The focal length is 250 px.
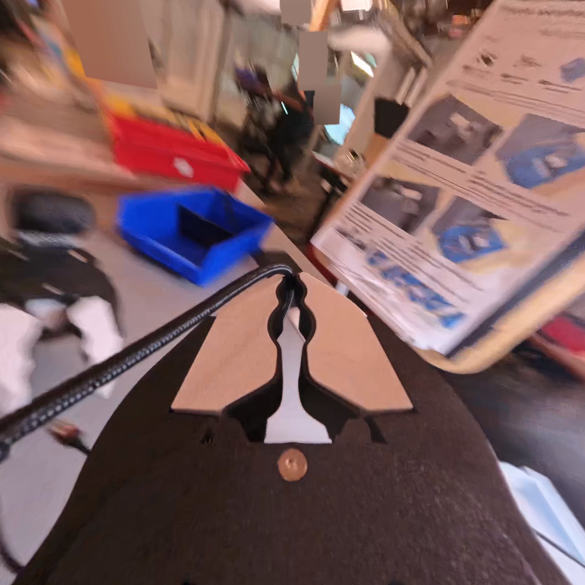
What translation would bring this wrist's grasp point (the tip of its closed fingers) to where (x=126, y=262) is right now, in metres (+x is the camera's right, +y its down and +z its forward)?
(-0.325, -0.050, 0.338)

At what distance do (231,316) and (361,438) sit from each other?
6.1 cm

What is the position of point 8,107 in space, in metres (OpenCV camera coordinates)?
(-0.900, -0.586, 0.777)

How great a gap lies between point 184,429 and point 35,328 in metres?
0.238

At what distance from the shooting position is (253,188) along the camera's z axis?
143.27 inches

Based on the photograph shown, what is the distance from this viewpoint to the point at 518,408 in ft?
4.942

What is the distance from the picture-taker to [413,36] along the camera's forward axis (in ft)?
11.497

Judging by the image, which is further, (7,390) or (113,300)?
(113,300)

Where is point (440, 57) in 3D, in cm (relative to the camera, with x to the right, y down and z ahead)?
(236.7, -375.4, 392.0)

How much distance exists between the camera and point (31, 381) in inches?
11.10

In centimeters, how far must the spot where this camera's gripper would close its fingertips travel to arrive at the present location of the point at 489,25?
51.6

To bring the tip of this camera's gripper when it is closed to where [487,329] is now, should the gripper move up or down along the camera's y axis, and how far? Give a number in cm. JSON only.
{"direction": "down", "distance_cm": 5.7}

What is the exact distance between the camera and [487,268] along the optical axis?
330 mm

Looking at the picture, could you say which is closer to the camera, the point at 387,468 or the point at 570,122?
the point at 387,468

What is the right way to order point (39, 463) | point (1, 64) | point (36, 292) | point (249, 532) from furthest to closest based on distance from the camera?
point (1, 64) → point (39, 463) → point (36, 292) → point (249, 532)

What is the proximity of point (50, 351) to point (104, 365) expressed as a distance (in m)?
0.343

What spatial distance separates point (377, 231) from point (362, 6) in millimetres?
4694

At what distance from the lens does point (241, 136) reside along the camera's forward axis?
12.442 feet

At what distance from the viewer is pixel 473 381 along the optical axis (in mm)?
1804

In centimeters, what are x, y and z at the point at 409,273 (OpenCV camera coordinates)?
(18.3, -3.0, 38.3)

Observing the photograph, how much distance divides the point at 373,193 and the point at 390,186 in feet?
0.096

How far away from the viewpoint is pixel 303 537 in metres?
0.041

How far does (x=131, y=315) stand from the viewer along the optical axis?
396 mm

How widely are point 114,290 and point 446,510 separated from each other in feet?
1.007

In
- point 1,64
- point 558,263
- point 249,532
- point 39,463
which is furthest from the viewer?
point 1,64

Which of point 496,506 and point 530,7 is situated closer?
point 496,506

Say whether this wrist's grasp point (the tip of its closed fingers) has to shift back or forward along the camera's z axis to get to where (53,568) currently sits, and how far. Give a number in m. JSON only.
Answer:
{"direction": "back", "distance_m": 0.104}
